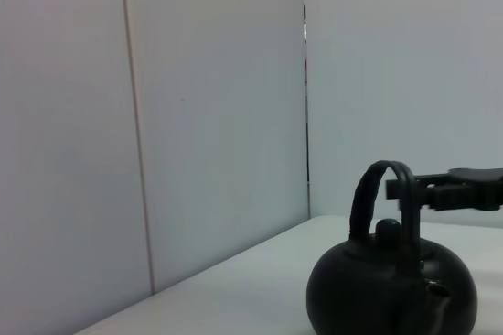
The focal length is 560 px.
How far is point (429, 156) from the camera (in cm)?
86.3
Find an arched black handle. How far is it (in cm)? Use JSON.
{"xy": [366, 192], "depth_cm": 43.2}
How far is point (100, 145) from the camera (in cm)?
53.9
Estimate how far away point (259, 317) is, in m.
0.545
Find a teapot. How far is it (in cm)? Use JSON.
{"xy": [392, 296], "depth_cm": 39.3}
